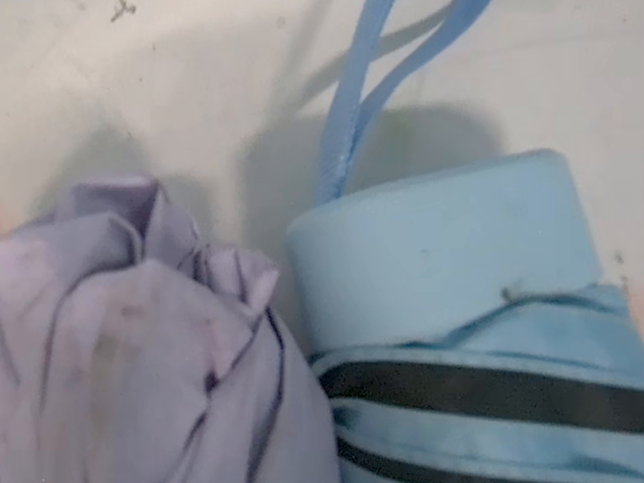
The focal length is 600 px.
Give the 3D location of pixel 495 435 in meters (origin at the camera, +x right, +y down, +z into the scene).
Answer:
(0.024, 0.027, 0.100)

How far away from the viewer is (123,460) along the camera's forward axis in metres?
0.07

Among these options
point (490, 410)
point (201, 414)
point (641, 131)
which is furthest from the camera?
point (641, 131)

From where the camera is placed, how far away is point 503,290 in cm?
10.7

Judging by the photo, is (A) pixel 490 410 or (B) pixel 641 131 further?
(B) pixel 641 131

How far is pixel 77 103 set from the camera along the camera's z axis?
0.417ft

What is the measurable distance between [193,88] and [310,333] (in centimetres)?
5.8

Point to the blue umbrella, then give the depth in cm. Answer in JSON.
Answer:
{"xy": [504, 477], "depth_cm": 9.8}

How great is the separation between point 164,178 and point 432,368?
6.5 centimetres

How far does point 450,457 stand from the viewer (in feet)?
0.32

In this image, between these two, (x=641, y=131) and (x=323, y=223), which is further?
(x=641, y=131)

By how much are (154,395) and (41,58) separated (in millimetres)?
90

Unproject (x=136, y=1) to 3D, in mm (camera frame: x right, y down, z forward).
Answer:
(-41, -50, 132)

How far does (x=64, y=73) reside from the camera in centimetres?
12.7

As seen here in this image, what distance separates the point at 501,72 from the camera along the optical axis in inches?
5.80

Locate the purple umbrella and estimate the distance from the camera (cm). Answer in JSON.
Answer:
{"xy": [133, 404], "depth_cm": 6.8}

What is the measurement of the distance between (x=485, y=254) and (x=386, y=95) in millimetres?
47

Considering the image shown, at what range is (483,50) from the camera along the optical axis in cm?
14.7

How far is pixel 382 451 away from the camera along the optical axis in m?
0.10
